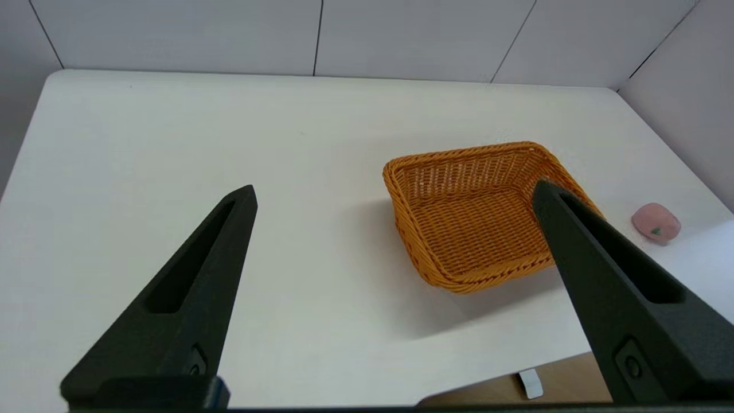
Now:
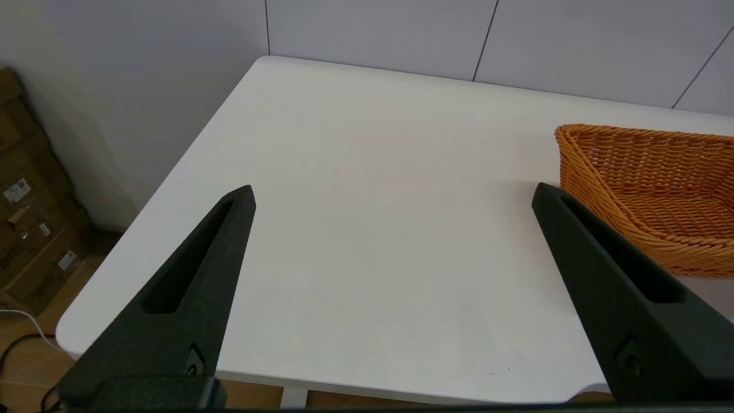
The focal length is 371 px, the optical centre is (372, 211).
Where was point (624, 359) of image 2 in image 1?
on the gripper
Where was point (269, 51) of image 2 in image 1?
[62, 64]
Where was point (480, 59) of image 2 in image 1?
[316, 54]
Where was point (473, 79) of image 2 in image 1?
[313, 73]
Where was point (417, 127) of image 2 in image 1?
[259, 154]
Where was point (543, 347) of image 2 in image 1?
[385, 378]
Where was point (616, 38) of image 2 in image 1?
[439, 28]
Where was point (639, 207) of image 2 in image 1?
[459, 213]
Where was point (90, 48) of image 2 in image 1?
out of view
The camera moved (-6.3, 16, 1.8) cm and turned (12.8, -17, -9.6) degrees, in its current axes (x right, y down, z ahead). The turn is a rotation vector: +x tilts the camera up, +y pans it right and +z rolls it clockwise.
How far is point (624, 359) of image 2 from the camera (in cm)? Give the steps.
Match in image 1: it moves with the camera, so can't triangulate
Depth by eye ≈ 7.9 cm
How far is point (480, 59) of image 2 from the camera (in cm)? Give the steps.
Match in image 1: (316, 54)
Lens distortion: small
Without the rotation = (316, 54) rotated by (-12.8, 17, 9.6) degrees = (446, 146)
Parallax in y = 146 - 59 = 87 px
Pixels from centre = 146 - 211 = -65 px
Depth = (focal length × move down - pixels from centre × move ahead) / parallax = (371 × 16 - (-65) × 1.8) / 87 = (5936 - (-117)) / 87 = 6053 / 87 = 69.6 cm
